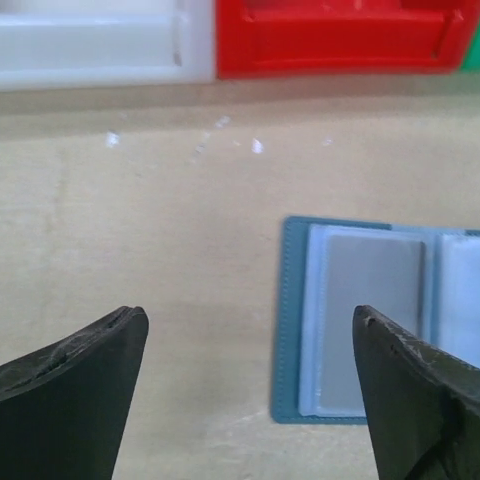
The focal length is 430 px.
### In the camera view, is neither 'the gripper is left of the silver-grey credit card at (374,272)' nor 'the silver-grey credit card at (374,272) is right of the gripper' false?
Yes.

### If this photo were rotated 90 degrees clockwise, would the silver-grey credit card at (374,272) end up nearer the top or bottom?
Bottom.

